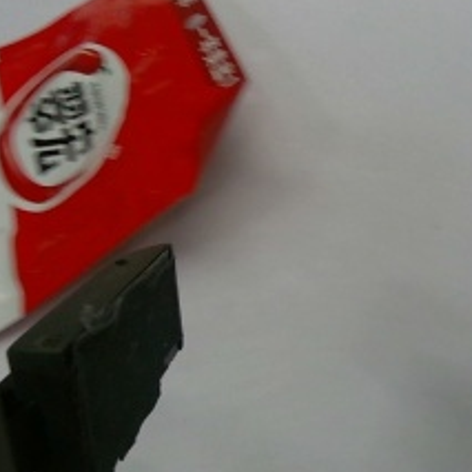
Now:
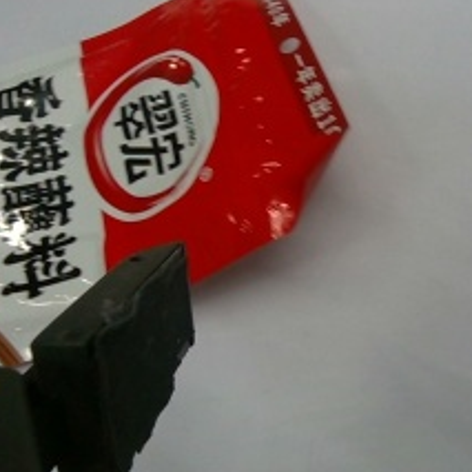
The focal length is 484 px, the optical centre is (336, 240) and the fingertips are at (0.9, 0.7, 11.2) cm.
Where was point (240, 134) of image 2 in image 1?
[148, 111]
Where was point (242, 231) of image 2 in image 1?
[145, 203]
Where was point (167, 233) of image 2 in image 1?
[75, 217]
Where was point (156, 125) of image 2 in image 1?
[68, 115]
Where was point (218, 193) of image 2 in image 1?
[125, 169]
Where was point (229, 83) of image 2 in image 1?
[139, 68]
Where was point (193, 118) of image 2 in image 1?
[105, 104]
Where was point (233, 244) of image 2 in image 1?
[134, 218]
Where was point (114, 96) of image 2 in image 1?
[26, 94]
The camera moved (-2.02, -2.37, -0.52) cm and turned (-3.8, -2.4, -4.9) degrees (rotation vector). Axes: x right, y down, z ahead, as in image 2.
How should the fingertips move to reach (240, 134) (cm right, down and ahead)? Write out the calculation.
Same point in image 1: (148, 111)
Lens distortion: small
With the camera's turn undone = (148, 111) rotated by (3.8, 2.4, 4.9) degrees = (180, 63)
Parallax in y = 63 - 134 = -71 px
Pixels from centre = 63 - 240 = -177 px
Depth = (focal length * move down - pixels from centre * move ahead) / parallax = (484 * (-2.37) - (-177) * (-0.52)) / (-71) = (-1147.08 - 92.04) / (-71) = -1239.12 / (-71) = 17.5 cm
Right of the camera = (x - centre x) * depth / focal length = (240 - 336) * 17.5 / 484 = -3.5 cm
Down from the camera = (y - centre y) * depth / focal length = (134 - 240) * 17.5 / 484 = -3.8 cm
From the fingertips = (right, down, depth) - fingertips = (-3.5, -3.8, 17.5) - (0.9, 0.7, 11.2) = (-4.4, -4.5, 6.3) cm
Between the fingers? no
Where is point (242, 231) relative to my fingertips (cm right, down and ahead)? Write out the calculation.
Same point in image 1: (145, 203)
Lens distortion: small
With the camera's turn undone = (145, 203) rotated by (3.8, 2.4, 4.9) degrees = (172, 156)
Parallax in y = 156 - 231 = -75 px
Pixels from centre = 156 - 240 = -84 px
Depth = (focal length * move down - pixels from centre * move ahead) / parallax = (484 * (-2.37) - (-84) * (-0.52)) / (-75) = (-1147.08 - 43.68) / (-75) = -1190.76 / (-75) = 15.9 cm
Right of the camera = (x - centre x) * depth / focal length = (242 - 336) * 15.9 / 484 = -3.1 cm
Down from the camera = (y - centre y) * depth / focal length = (231 - 240) * 15.9 / 484 = -0.3 cm
From the fingertips = (right, down, depth) - fingertips = (-3.1, -0.3, 15.9) - (0.9, 0.7, 11.2) = (-4.0, -1.0, 4.7) cm
Between the fingers? no
